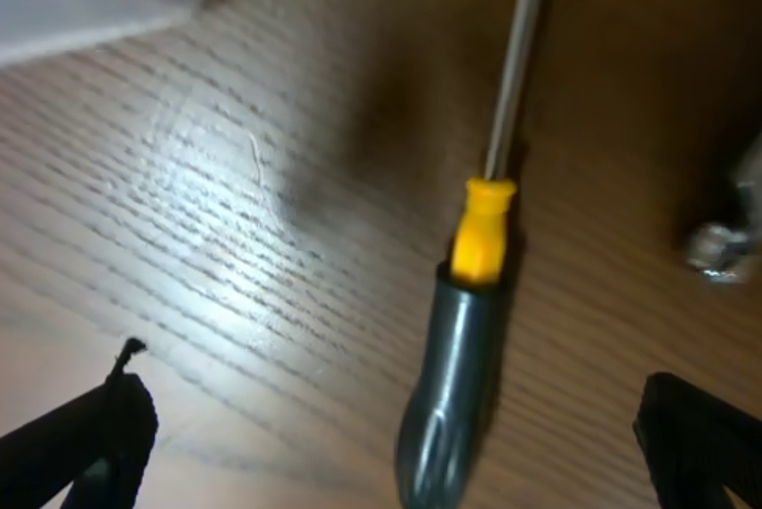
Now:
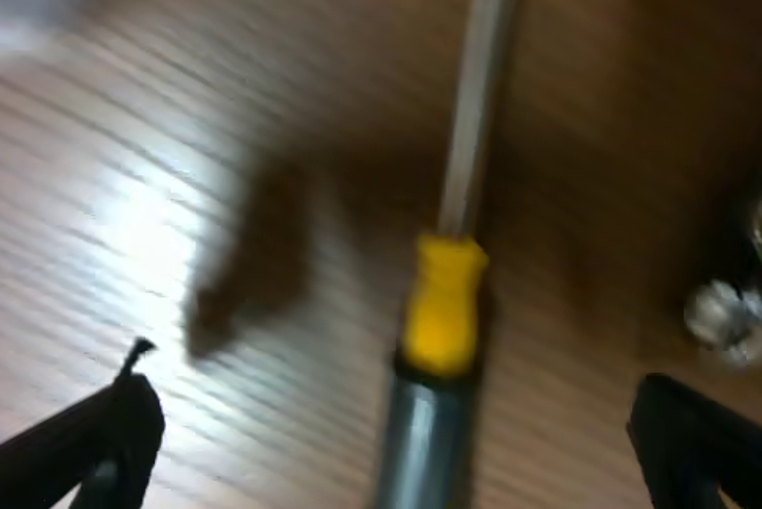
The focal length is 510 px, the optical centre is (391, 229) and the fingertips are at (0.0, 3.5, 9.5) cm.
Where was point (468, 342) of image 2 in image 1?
[501, 260]
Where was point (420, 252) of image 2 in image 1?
[466, 190]
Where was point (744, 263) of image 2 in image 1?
[734, 206]
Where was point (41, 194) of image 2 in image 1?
[162, 134]
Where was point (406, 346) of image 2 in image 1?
[450, 264]
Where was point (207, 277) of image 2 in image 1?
[287, 204]
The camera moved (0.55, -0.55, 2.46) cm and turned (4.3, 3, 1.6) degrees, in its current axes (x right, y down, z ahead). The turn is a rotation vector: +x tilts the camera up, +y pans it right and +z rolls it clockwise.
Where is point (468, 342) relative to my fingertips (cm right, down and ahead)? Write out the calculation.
Match in image 1: (501, 260)
Lens distortion: small
With the camera's turn undone = (501, 260) rotated by (-4.3, -3, -1.6) degrees = (475, 295)
Parallax in y = 295 - 342 = -47 px
Pixels from centre = 295 - 229 = 66 px
Depth = (focal length · move down - pixels from centre · move ahead) / parallax = (510 · (-0.55) - 66 · 2.46) / (-47) = (-280.5 - 162.36) / (-47) = -442.86 / (-47) = 9.4 cm
Right of the camera = (x - centre x) · depth / focal length = (468 - 391) · 9.4 / 510 = 1.4 cm
Down from the camera = (y - centre y) · depth / focal length = (342 - 229) · 9.4 / 510 = 2.1 cm
Offset = (right, down, depth) - fingertips = (1.4, 2.1, 9.4) - (0.0, 3.5, 9.5) = (1.4, -1.4, -0.1) cm
Is that point where the fingertips would close? maybe
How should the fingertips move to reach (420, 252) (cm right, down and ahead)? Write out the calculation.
Match in image 1: (466, 190)
Lens distortion: small
With the camera's turn undone = (466, 190) rotated by (-4.3, -3, -1.6) degrees = (438, 227)
Parallax in y = 227 - 252 = -25 px
Pixels from centre = 227 - 229 = -2 px
Depth = (focal length · move down - pixels from centre · move ahead) / parallax = (510 · (-0.55) - (-2) · 2.46) / (-25) = (-280.5 - (-4.92)) / (-25) = -275.58 / (-25) = 11.0 cm
Right of the camera = (x - centre x) · depth / focal length = (420 - 391) · 11.0 / 510 = 0.6 cm
Down from the camera = (y - centre y) · depth / focal length = (252 - 229) · 11.0 / 510 = 0.5 cm
Offset = (right, down, depth) - fingertips = (0.6, 0.5, 11.0) - (0.0, 3.5, 9.5) = (0.6, -3.0, 1.5) cm
Is that point where the fingertips would close? no
